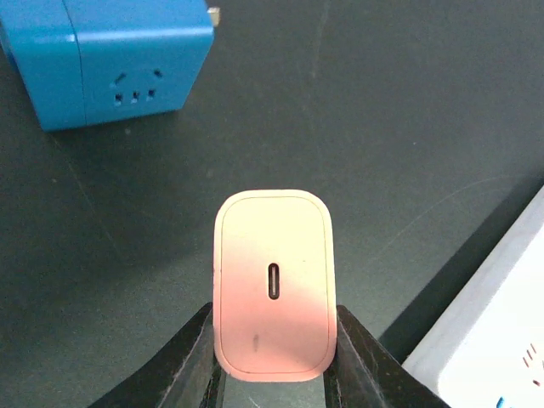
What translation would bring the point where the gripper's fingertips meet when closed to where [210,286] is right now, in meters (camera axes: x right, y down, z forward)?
(-0.029, 0.004, 0.058)

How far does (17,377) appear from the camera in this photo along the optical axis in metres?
0.118

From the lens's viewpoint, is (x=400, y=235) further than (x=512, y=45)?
No

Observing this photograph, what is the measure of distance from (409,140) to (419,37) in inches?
3.87

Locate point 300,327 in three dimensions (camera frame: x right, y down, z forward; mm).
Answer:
(6, 28, 78)

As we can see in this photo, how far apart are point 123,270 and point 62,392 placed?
48 millimetres

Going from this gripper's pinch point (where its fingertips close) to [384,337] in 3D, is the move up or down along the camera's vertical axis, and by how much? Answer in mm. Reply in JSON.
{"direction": "down", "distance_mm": 43}

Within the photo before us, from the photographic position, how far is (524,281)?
21.8 centimetres

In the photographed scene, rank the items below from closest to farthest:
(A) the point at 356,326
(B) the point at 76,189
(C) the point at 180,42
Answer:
(A) the point at 356,326 < (C) the point at 180,42 < (B) the point at 76,189

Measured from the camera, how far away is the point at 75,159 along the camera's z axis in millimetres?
139

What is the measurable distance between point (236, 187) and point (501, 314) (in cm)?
17.8

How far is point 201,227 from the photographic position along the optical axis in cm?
15.8

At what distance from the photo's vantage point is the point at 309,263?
0.081 metres

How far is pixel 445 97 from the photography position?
268mm

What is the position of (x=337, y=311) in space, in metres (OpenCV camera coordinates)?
(0.017, 0.027, 0.087)

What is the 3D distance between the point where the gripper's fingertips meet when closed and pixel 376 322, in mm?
119

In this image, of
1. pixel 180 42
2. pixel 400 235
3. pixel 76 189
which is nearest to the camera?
pixel 180 42

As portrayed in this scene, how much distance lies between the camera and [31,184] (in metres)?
0.131

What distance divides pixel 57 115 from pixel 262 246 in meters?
0.099

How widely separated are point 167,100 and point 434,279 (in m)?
0.196

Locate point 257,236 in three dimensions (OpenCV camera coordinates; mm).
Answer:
(-4, 7, 82)

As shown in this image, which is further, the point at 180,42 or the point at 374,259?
the point at 374,259

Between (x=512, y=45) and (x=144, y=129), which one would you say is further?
(x=512, y=45)

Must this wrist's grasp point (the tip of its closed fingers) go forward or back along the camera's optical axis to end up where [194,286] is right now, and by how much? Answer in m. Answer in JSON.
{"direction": "forward", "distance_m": 0.055}

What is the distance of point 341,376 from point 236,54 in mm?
169

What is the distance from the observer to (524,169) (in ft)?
0.990

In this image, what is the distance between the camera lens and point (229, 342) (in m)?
0.077
